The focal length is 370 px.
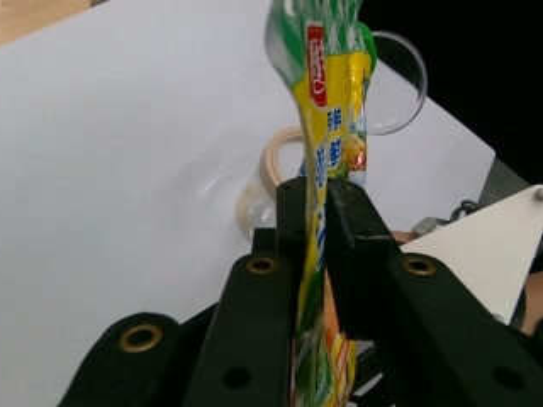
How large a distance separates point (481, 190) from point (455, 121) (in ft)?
0.384

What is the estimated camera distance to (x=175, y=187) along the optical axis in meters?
0.350

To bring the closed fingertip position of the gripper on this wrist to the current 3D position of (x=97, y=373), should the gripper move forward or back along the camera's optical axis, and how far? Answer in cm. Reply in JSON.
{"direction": "back", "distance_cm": 5.9}

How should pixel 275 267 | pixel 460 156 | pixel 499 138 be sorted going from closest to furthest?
pixel 275 267, pixel 460 156, pixel 499 138

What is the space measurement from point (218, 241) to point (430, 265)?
28.0cm

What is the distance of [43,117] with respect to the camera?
1.111ft

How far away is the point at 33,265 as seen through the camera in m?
0.282

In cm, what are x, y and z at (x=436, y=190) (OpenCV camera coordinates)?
(21.1, -1.6, 46.3)

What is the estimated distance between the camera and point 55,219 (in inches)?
11.88

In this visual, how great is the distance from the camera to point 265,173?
11.09 inches

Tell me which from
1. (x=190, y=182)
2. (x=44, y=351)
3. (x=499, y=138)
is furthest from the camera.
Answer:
(x=499, y=138)

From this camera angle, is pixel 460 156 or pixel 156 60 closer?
pixel 156 60

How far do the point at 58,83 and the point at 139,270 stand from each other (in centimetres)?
20.4

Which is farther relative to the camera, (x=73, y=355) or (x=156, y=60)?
(x=156, y=60)

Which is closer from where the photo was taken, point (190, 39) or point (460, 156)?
point (190, 39)

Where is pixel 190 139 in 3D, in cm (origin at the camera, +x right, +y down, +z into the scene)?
(-8.2, -6.5, 37.9)

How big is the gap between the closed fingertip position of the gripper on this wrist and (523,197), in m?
0.099

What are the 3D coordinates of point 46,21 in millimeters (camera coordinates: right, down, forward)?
(-251, -204, 415)

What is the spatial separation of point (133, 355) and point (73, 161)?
320 mm

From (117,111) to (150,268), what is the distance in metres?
0.165

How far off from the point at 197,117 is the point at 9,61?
7.12 inches

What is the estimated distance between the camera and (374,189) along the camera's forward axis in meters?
0.429

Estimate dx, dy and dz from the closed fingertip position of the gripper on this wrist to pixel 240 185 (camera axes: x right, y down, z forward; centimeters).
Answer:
(-4.4, -2.0, 26.3)

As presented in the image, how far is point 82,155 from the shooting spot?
334 millimetres

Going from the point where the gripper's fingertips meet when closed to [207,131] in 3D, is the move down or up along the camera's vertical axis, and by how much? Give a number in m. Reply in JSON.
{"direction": "up", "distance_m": 0.078}

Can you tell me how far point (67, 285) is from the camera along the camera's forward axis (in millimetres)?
283

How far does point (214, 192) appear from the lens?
360 mm
